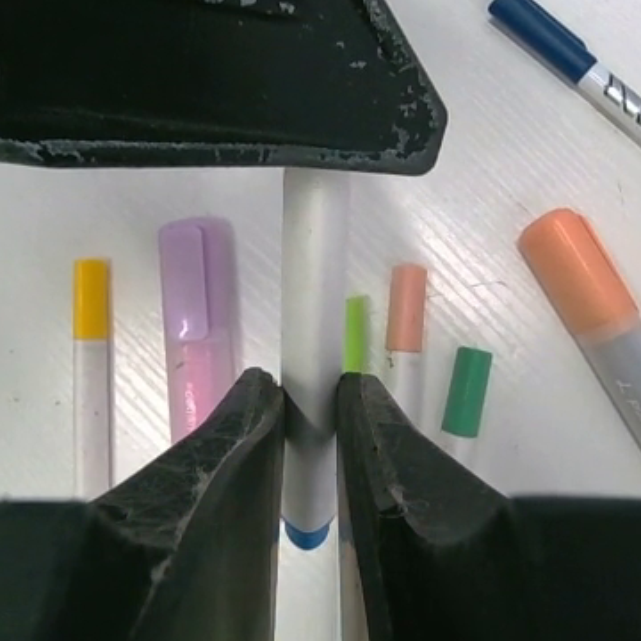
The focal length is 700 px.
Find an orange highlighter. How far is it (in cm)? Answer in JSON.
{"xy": [563, 251], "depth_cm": 22.9}
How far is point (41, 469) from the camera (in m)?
0.268
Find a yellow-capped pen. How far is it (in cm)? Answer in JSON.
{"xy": [91, 271], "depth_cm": 26.5}
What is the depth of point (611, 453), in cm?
24.0
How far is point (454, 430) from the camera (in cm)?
24.0
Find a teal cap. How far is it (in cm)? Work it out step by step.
Location: (472, 364)
Opposite edges: (459, 434), (475, 350)
Span in pixels = sqrt((475 - 459)^2 + (434 - 350)^2) = 86 px
True span ≈ 2.9 cm
Depth = focal length * true span / span in pixels = 700 * 2.9 / 86 = 23.6 cm
